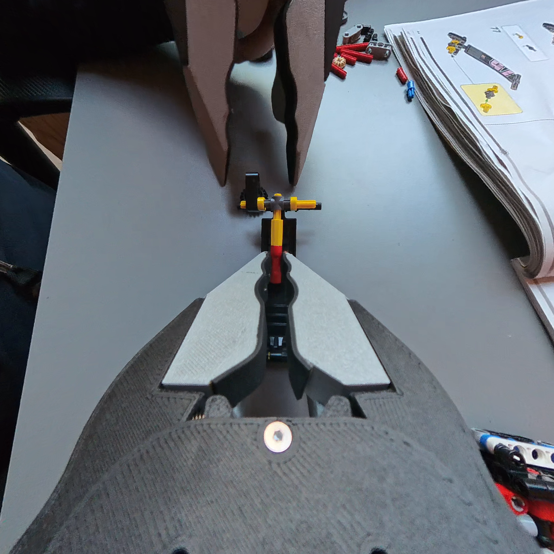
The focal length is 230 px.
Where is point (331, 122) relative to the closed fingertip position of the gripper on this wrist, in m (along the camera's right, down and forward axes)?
(0.048, -0.120, 0.048)

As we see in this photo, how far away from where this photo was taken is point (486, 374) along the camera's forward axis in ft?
0.447

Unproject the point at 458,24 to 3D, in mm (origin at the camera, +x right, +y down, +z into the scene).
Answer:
(173, -240, 221)

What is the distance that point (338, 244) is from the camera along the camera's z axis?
167 mm

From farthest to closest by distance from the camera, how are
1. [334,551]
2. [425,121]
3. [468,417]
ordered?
1. [425,121]
2. [468,417]
3. [334,551]

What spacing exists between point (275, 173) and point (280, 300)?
4.27 inches

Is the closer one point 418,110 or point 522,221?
point 522,221

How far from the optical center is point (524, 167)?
0.498ft

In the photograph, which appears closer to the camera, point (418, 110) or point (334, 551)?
point (334, 551)

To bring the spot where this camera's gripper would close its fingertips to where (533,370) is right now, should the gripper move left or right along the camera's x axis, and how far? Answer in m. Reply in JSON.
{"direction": "right", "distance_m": 0.150}

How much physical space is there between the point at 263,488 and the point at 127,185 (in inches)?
8.82

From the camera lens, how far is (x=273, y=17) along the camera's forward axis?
158 millimetres

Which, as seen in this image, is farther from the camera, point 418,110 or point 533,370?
point 418,110

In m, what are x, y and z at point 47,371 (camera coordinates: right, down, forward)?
(-0.148, 0.061, 0.150)

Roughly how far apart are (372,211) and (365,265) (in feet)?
0.145

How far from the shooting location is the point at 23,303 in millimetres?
190

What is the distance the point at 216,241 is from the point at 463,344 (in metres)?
0.176

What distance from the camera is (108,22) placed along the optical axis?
0.214 meters

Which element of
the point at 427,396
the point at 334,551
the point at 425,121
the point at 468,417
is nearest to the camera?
the point at 334,551

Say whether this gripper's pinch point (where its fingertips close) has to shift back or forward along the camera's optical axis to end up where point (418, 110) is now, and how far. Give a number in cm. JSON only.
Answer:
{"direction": "forward", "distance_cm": 4.7}

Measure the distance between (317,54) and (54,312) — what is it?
241 millimetres

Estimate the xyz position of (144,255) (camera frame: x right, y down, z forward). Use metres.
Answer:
(-0.098, -0.016, 0.172)

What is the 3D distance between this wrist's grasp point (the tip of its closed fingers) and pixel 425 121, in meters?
0.178

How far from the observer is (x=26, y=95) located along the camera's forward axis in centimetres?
24.5

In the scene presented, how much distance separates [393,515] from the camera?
1.57 inches

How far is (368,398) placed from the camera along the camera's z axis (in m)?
0.061

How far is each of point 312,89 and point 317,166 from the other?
0.170ft
